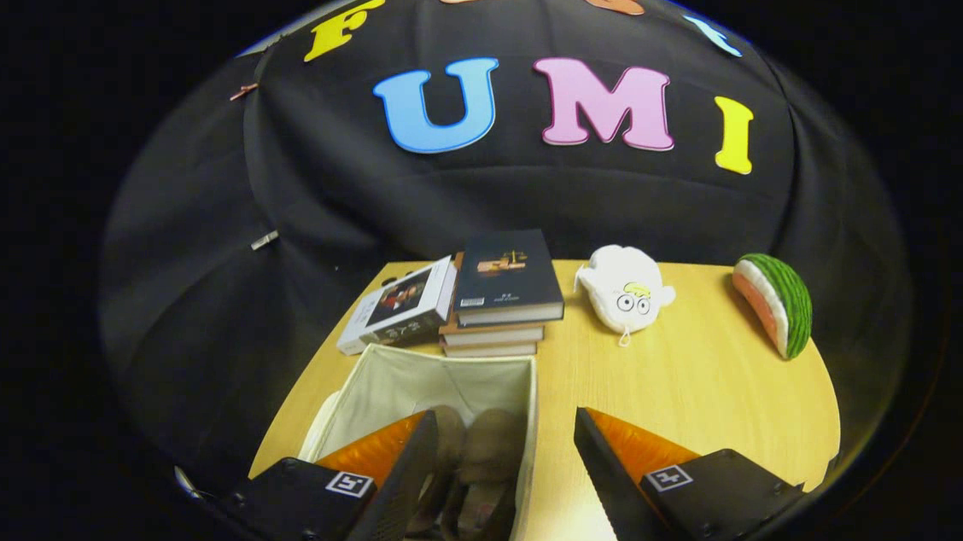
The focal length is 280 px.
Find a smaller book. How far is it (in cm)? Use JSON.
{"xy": [521, 349], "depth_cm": 47.8}
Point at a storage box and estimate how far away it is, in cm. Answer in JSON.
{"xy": [403, 381], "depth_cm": 33.5}
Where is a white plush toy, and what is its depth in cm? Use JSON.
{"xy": [620, 278], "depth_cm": 47.0}
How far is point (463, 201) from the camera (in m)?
0.726
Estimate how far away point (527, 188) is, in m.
0.691
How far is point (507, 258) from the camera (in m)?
0.536
